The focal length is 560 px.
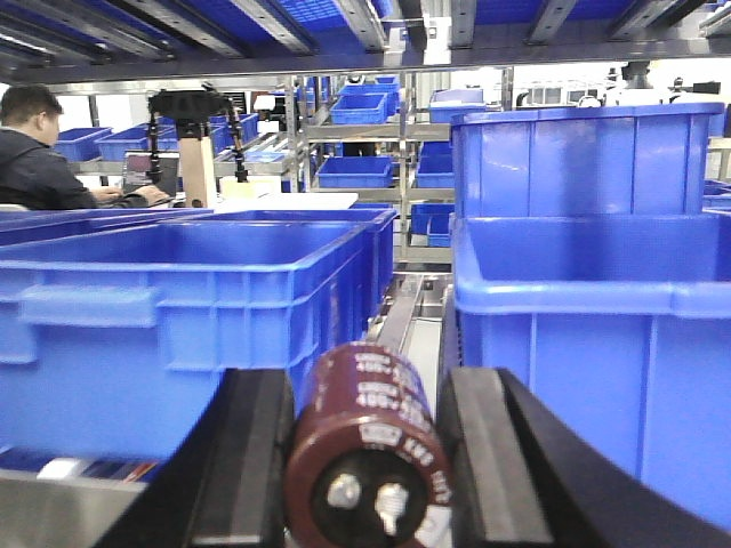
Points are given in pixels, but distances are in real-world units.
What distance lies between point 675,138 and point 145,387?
67.5 centimetres

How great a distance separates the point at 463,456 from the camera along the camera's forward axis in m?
0.089

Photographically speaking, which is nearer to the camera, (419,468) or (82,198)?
(419,468)

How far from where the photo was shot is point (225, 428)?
3.66 inches

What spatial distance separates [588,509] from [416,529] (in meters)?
0.037

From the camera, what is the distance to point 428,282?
1292mm

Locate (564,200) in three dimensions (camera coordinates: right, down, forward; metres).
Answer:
(0.266, -0.075, 0.748)

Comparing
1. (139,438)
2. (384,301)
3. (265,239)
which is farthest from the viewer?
(384,301)

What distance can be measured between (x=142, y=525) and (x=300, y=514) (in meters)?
0.031

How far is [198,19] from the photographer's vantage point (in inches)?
36.75

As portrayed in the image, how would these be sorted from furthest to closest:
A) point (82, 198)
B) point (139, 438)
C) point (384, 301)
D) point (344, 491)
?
1. point (82, 198)
2. point (384, 301)
3. point (139, 438)
4. point (344, 491)

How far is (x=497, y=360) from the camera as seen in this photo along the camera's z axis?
0.346 meters

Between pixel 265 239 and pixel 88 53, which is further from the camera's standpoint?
pixel 88 53

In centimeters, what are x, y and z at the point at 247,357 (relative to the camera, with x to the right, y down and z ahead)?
(-8.7, 7.5, 41.8)

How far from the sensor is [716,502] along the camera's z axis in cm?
35.9

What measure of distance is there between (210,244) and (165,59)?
55.9 centimetres

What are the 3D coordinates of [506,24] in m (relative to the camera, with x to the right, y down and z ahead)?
(0.266, -0.436, 1.058)

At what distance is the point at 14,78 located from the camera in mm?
1228

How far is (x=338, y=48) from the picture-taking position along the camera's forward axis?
1.122m

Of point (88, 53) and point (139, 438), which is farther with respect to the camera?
point (88, 53)

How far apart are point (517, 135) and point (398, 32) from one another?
473 mm

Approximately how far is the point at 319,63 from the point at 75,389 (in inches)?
34.05

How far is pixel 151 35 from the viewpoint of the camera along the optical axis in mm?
1075
